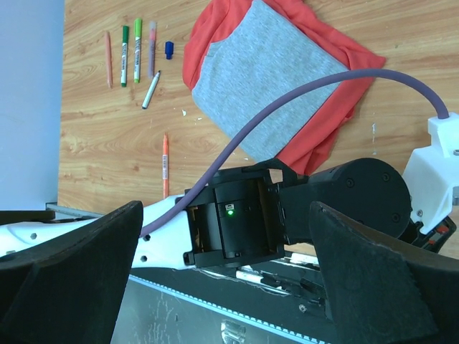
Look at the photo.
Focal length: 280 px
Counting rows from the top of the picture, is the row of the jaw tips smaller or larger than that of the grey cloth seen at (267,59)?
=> Larger
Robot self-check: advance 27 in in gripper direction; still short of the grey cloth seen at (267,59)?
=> No
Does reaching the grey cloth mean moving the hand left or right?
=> Right
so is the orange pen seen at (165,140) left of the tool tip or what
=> Yes
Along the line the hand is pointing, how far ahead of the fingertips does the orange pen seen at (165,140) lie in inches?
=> 12.9 in
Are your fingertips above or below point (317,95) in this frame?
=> Below
